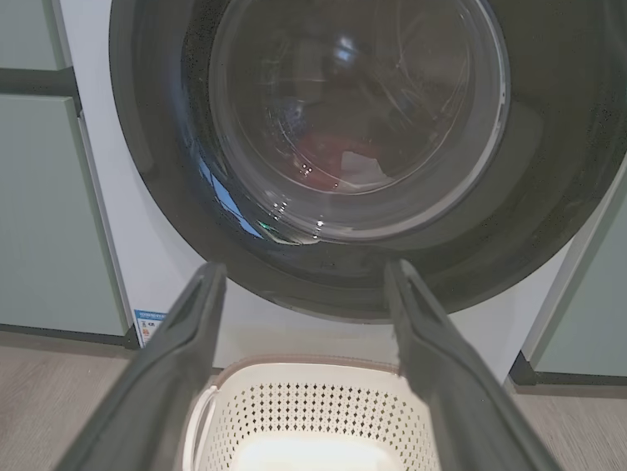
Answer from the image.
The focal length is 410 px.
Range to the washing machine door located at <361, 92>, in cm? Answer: 44.7 centimetres
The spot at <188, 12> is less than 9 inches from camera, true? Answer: no
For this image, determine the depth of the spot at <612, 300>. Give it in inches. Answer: 22.1 inches
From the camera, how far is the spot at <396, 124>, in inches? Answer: 18.1 inches
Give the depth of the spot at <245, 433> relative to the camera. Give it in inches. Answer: 23.6 inches
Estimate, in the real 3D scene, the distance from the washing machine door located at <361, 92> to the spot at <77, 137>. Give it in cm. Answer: 34.0 centimetres
